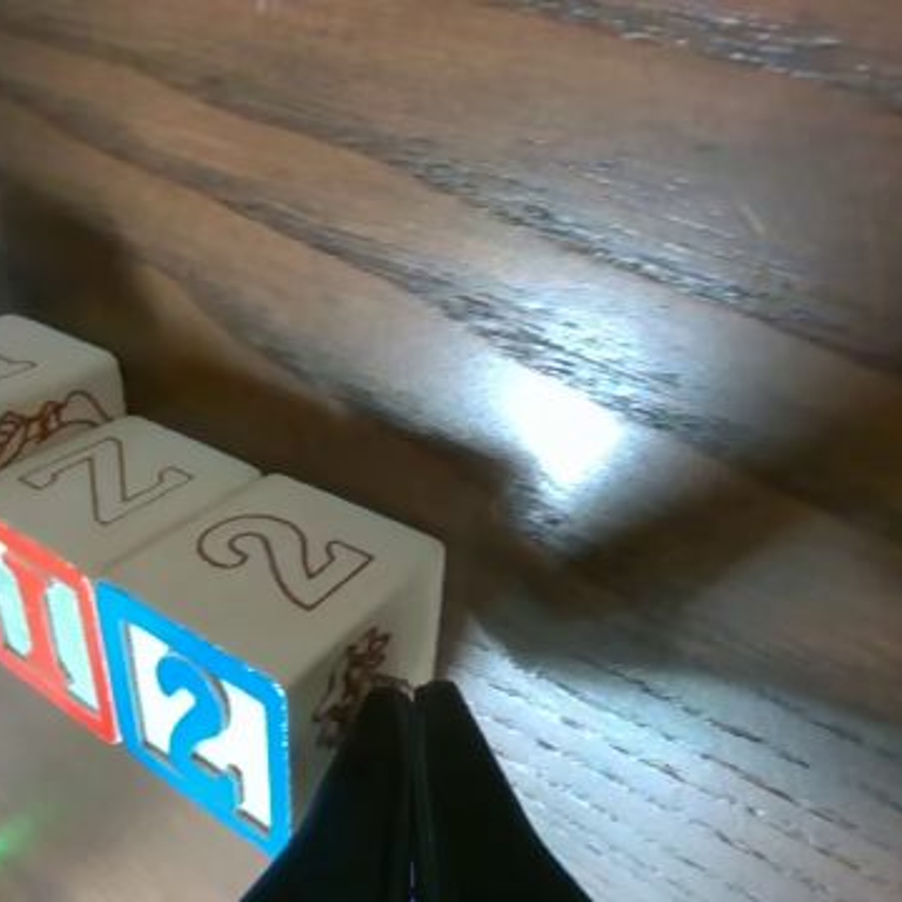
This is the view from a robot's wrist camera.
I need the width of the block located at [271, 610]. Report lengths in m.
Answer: 0.04
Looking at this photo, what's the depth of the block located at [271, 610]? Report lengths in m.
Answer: 0.09
